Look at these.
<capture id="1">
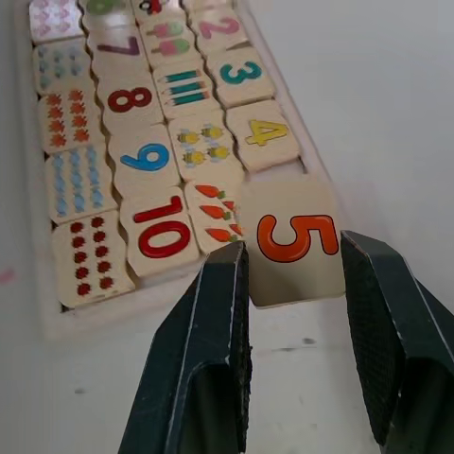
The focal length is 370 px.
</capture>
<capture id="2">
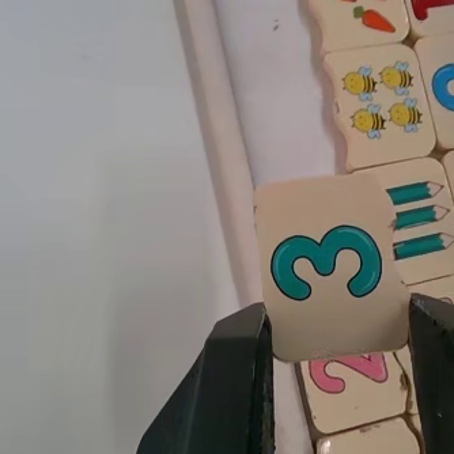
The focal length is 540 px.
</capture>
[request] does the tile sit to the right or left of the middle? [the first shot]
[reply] left
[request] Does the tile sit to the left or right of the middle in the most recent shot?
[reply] right
